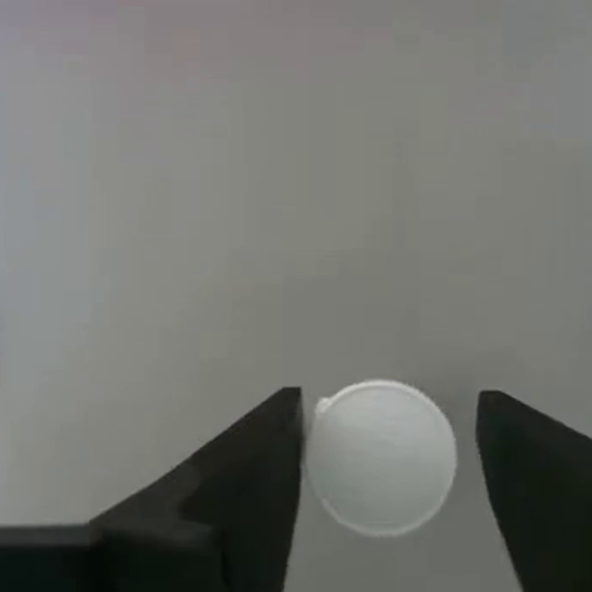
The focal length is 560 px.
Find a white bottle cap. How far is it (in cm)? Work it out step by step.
Pixel: (379, 456)
Endpoints: (375, 537), (386, 381)
Size in the image = √((386 - 375)² + (537 - 381)²) = 156 px
Actual size ≈ 2.9 cm
Depth = focal length · actual size / size in the image = 560 · 2.9 / 156 = 10.4 cm
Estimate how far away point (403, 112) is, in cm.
15.9
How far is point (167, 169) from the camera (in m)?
0.168
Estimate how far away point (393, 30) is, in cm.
16.1
